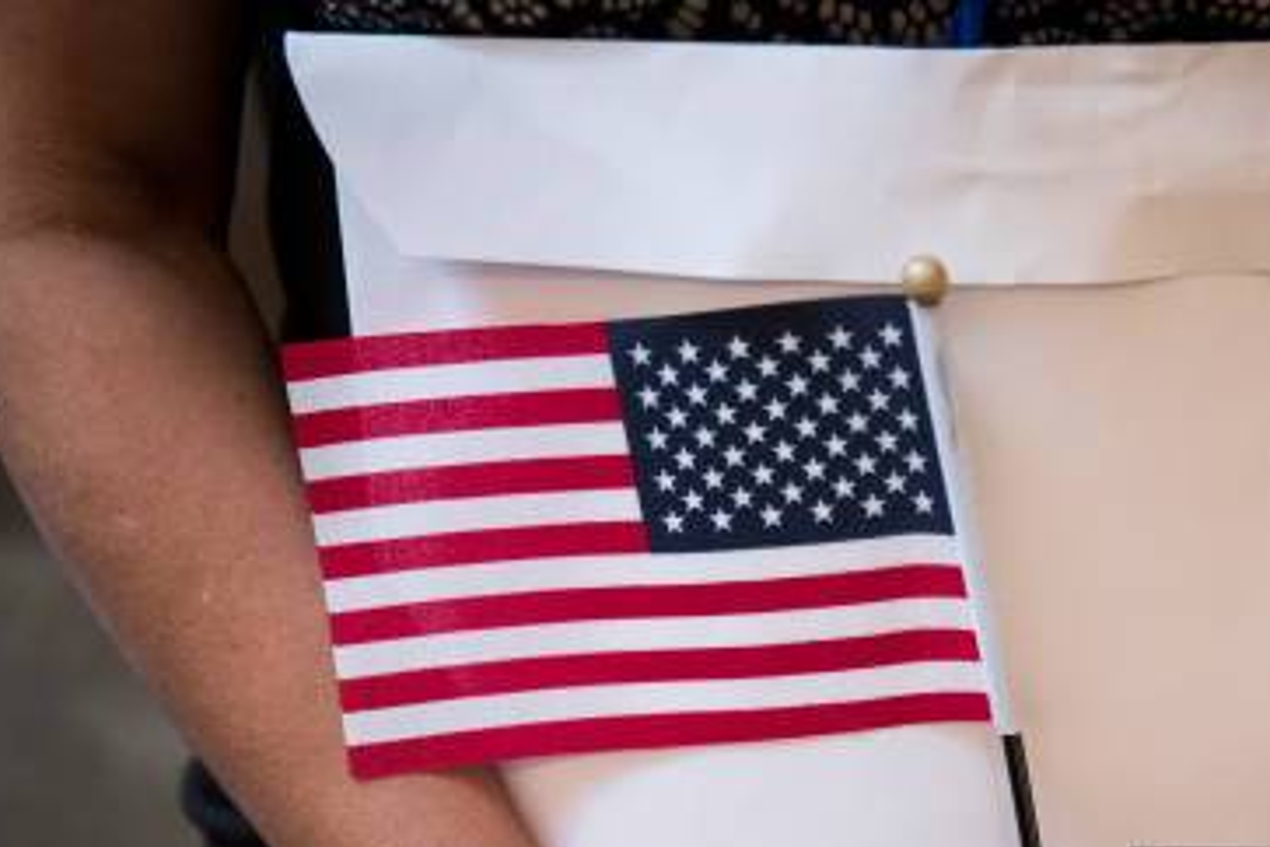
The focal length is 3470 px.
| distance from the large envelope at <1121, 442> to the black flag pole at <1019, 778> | 83 mm |
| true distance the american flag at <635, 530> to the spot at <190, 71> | 160 mm |
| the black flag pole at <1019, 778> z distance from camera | 819 mm |
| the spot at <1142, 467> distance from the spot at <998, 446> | 34 mm |
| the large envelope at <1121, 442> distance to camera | 816 mm |
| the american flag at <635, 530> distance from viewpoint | 824 mm |
